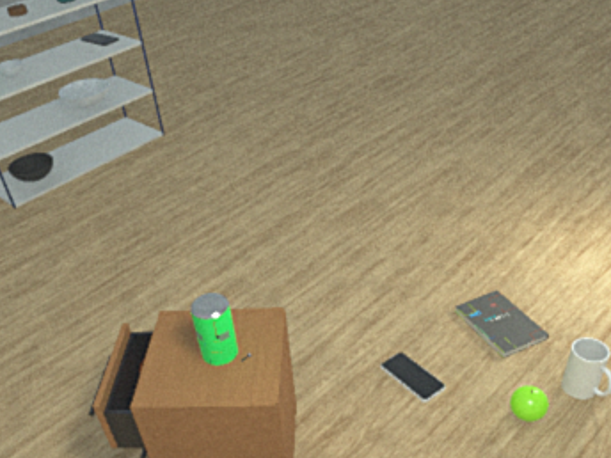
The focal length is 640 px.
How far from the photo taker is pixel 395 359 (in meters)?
1.476

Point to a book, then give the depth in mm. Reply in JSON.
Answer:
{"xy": [501, 323], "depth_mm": 1540}

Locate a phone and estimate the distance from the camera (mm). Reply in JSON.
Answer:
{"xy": [412, 377], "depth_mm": 1427}

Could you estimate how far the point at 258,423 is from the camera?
1.055 metres

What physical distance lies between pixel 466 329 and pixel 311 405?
44.0 cm

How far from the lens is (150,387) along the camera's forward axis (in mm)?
1078

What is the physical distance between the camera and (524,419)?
1294 millimetres

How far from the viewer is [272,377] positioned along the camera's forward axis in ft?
3.546

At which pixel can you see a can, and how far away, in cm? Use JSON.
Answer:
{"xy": [214, 329], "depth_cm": 105.7}

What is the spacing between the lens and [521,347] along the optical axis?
4.858ft

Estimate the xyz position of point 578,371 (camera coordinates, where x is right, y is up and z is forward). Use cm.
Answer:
(56.6, -30.0, 132.3)

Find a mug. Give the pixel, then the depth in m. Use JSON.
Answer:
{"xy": [587, 373], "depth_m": 1.313}

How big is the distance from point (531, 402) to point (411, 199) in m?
0.898

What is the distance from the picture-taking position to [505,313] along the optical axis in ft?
5.150

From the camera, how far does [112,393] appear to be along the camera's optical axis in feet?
3.679

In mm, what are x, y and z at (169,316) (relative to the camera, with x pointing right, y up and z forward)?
(-268, -174, 1230)
